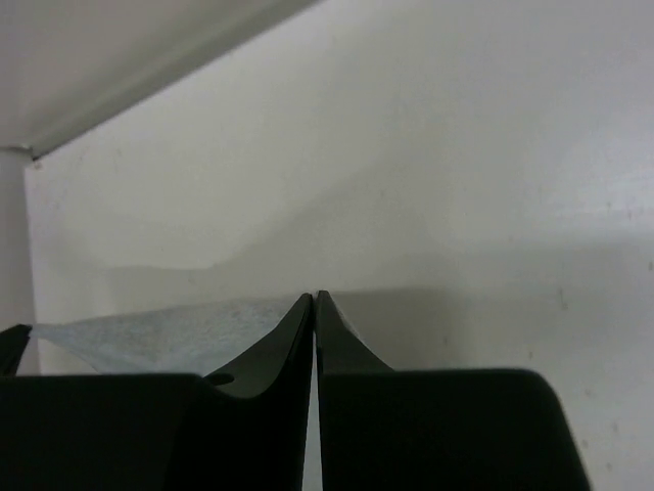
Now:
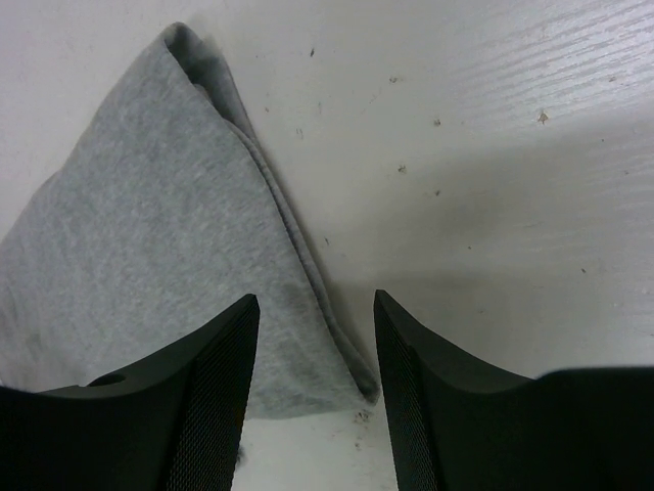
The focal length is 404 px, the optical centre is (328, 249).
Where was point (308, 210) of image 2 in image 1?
hidden
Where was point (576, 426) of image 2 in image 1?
on the gripper
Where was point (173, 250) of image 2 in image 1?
hidden
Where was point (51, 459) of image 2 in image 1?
on the gripper
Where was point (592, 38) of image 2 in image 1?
out of view
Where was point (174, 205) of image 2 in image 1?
hidden
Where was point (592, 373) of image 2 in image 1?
on the gripper
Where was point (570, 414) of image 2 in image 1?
on the gripper
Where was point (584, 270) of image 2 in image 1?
out of view
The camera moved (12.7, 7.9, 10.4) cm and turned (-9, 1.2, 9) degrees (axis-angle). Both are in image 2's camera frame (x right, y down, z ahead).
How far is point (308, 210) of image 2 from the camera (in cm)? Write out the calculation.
In image 1: hidden, so can't triangulate
Estimated depth ≈ 16.7 cm
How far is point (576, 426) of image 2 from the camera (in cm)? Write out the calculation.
In image 1: it moves with the camera, so can't triangulate
Estimated depth ≈ 3.2 cm
